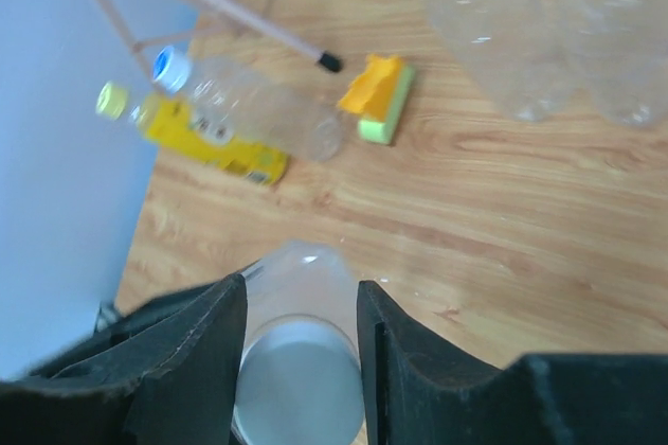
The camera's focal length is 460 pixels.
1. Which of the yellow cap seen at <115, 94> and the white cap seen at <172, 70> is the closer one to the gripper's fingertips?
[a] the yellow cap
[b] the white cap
b
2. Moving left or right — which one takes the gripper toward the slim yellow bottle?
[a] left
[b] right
a
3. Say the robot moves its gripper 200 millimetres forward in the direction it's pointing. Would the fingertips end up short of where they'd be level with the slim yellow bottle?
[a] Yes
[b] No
a
